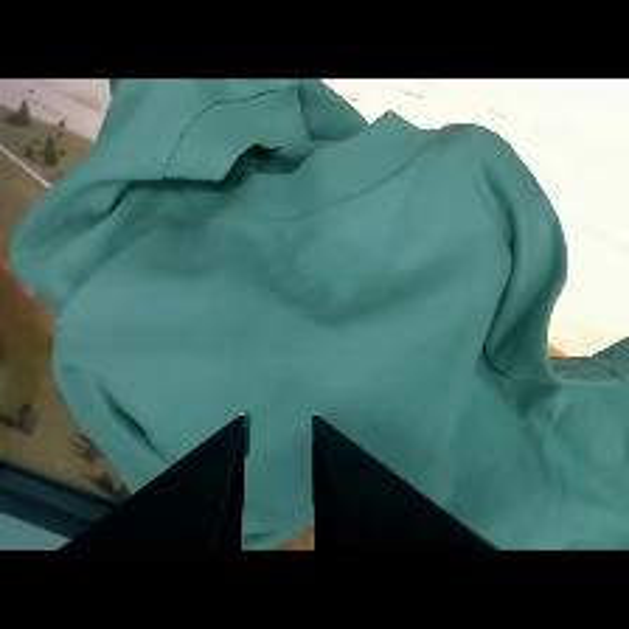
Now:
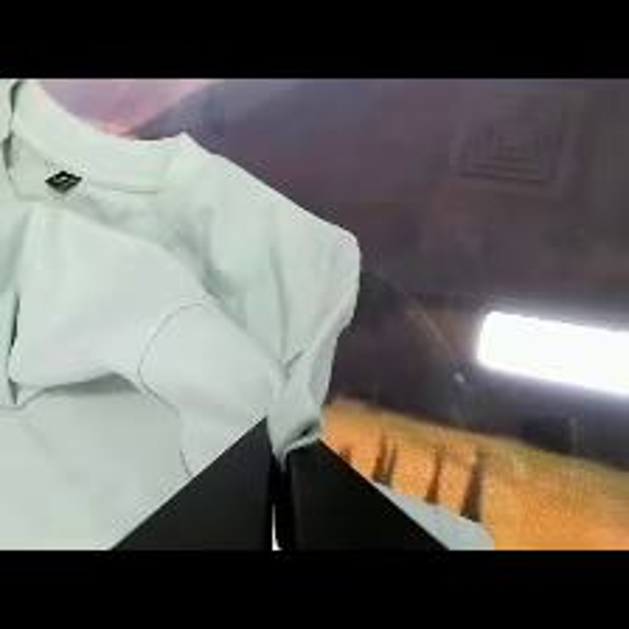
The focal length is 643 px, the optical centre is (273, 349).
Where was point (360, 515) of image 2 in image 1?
on the gripper
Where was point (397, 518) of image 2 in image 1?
on the gripper
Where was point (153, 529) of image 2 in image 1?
on the gripper
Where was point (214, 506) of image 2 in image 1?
on the gripper
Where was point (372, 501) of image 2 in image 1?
on the gripper
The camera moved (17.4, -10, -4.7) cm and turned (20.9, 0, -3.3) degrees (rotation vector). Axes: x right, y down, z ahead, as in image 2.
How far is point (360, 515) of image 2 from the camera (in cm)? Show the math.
In image 1: it moves with the camera, so can't triangulate
Depth by eye ≈ 13.2 cm
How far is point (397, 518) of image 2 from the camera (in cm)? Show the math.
In image 1: it moves with the camera, so can't triangulate
Depth by eye ≈ 13.0 cm
